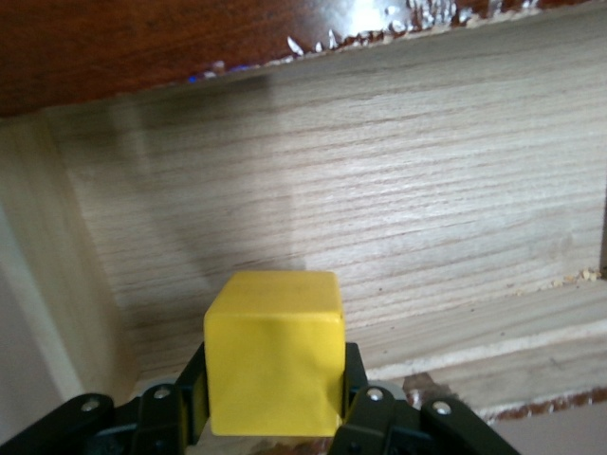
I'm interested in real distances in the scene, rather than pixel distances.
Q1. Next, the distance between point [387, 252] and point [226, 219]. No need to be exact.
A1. 9 cm

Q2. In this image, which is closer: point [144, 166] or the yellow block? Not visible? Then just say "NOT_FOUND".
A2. the yellow block

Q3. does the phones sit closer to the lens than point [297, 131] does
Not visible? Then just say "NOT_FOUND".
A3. NOT_FOUND

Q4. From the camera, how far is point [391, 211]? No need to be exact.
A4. 20 cm

